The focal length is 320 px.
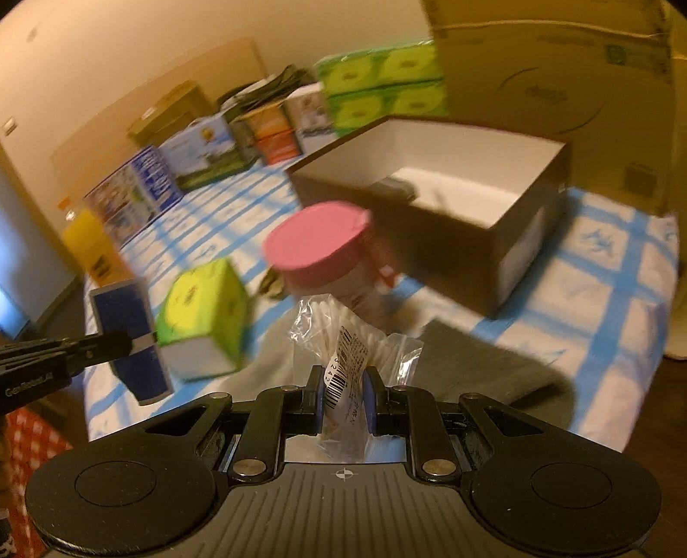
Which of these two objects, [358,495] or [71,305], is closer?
[358,495]

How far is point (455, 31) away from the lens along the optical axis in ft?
1.299

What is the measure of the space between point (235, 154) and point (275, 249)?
0.771 metres

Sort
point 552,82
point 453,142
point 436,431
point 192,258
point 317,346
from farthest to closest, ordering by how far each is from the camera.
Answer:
1. point 192,258
2. point 453,142
3. point 552,82
4. point 317,346
5. point 436,431

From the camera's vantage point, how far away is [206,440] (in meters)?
0.064

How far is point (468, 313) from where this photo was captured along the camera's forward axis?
1.091 feet

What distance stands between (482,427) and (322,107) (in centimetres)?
77.2

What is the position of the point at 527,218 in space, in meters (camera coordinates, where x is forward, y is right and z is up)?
(0.279, 0.181, 0.061)

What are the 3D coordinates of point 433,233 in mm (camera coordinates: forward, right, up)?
(300, 86, 43)

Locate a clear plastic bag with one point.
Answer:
[345, 343]

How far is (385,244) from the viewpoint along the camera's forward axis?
38.8 centimetres

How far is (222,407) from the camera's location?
8.1cm

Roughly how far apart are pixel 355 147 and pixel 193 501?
0.570 metres

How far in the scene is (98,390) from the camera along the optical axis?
421mm

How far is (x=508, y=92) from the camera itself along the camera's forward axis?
0.409 metres

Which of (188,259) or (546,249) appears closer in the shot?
(546,249)

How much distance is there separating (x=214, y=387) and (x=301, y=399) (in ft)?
1.051

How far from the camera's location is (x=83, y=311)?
1.912m
